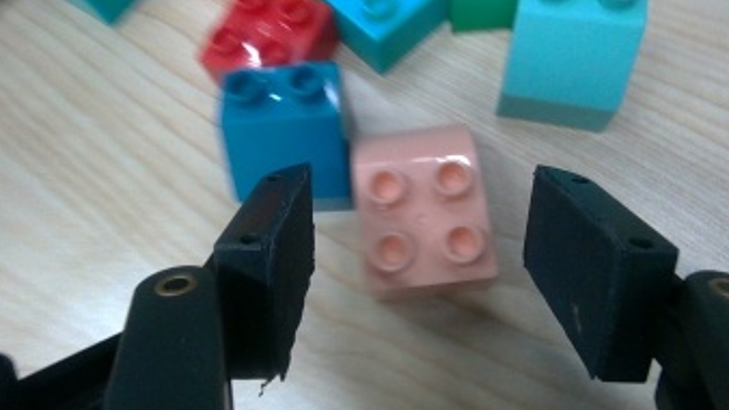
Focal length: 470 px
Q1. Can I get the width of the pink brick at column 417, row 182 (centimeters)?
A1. Roughly 3.1 cm.

